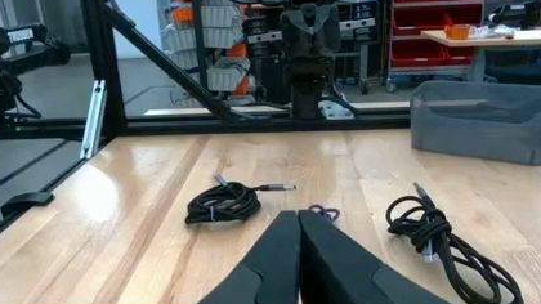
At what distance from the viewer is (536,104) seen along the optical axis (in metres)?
0.581

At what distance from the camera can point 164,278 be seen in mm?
363

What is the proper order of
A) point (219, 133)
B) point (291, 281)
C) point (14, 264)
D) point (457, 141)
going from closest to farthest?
1. point (291, 281)
2. point (14, 264)
3. point (457, 141)
4. point (219, 133)

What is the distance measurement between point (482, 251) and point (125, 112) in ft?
2.028

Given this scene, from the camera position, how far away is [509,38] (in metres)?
2.325

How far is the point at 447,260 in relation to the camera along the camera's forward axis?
1.092ft

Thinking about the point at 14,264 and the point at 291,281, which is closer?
the point at 291,281

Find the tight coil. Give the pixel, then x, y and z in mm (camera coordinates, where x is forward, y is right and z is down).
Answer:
(223, 201), at (463, -53, 55)

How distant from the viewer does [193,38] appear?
2.604 m

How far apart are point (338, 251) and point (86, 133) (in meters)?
0.676

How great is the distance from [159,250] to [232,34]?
2.378 m

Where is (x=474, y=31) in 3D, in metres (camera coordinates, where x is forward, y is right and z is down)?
(2.475, 1.191, -0.706)

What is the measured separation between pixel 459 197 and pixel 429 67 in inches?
145.45

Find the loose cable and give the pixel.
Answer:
[446, 237]

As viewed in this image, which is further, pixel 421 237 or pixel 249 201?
pixel 249 201

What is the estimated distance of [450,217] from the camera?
443 millimetres

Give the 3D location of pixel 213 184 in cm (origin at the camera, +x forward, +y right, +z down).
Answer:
(54.0, -7.5, 4.3)

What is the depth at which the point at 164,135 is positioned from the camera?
0.743 meters

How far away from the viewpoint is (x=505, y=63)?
3.026 m
